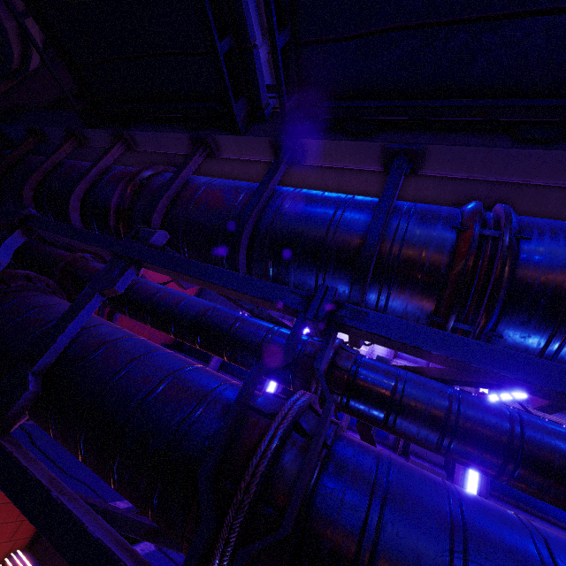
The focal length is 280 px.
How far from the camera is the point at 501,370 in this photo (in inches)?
74.0

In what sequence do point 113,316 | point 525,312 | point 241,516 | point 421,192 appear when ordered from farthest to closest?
point 113,316, point 421,192, point 525,312, point 241,516

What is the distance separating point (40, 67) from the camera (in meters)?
8.05

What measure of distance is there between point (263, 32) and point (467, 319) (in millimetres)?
30172

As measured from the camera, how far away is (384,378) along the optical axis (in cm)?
296

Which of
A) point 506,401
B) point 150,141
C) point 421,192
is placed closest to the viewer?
point 421,192

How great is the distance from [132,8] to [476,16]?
13.8ft

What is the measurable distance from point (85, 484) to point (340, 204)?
7319 millimetres

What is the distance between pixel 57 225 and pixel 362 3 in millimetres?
4655

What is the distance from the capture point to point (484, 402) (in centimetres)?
271

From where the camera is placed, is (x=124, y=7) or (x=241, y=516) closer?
(x=241, y=516)

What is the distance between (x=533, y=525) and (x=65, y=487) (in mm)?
3494

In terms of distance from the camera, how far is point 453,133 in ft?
10.2

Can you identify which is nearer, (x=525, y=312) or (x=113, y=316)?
(x=525, y=312)

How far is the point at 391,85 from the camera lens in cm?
320

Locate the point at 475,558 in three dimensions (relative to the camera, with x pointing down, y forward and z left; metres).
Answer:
(1.64, 1.69, -1.15)

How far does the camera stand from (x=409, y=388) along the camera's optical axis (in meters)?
2.85

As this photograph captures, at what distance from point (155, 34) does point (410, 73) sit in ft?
11.6

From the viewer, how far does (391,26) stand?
9.36 feet

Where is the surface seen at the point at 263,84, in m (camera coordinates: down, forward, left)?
(-2.78, 3.97, 0.27)

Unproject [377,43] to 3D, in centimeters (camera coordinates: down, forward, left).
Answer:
(-253, 300, -100)

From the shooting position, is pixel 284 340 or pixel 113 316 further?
pixel 113 316

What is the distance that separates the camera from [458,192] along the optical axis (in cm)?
349
